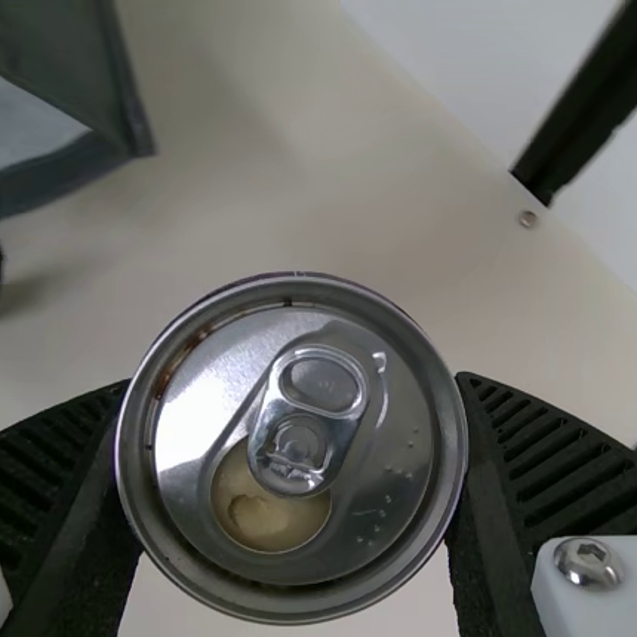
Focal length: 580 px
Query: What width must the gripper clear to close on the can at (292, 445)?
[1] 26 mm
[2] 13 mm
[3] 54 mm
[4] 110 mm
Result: [3]
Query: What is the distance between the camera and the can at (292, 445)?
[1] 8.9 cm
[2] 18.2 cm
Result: [1]
